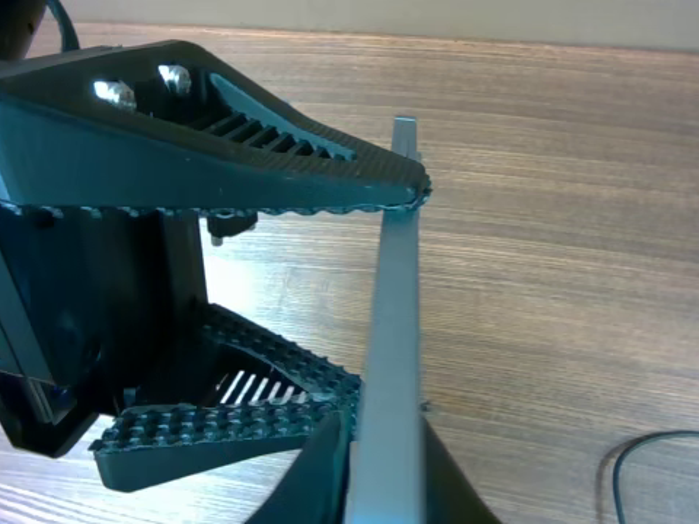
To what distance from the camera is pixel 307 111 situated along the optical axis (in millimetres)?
499

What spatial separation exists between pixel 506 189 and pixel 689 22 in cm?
24.8

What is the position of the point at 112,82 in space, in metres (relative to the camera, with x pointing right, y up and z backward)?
(-0.049, 0.037, -0.100)

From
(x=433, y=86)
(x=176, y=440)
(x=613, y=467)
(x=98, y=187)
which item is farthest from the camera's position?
(x=433, y=86)

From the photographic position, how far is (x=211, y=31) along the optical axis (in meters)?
0.560

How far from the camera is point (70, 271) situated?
114mm

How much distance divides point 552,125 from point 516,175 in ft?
0.223

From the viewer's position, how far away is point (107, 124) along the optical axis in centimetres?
8.6

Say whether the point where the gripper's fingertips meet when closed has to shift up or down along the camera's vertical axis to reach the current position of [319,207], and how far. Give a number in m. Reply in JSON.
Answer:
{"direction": "up", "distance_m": 0.046}

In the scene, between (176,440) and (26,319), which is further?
(176,440)

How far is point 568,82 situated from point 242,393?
0.464m

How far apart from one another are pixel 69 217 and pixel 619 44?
54.8 cm

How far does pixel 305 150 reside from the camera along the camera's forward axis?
11.3cm

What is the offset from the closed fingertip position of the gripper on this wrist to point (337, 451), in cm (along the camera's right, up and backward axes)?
(-0.7, 0.4, 2.0)

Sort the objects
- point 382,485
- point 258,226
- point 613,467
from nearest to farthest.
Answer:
point 382,485 → point 613,467 → point 258,226

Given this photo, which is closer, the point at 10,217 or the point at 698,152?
the point at 10,217

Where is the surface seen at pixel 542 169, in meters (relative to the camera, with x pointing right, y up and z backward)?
(0.183, 0.088, -0.437)

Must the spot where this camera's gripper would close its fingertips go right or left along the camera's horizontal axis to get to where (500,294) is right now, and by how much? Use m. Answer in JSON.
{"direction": "right", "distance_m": 0.125}

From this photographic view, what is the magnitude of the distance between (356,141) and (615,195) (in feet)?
1.277

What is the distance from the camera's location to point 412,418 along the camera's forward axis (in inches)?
2.83

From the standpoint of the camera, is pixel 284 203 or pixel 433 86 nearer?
pixel 284 203

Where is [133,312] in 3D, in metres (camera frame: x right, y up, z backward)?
(-0.064, -0.015, -0.144)

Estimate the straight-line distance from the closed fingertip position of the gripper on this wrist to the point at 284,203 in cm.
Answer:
5.0

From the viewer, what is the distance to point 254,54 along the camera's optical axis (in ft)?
1.768

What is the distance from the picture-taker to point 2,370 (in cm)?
12.1

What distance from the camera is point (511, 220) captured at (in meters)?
0.423

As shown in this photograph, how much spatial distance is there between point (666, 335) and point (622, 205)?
120mm
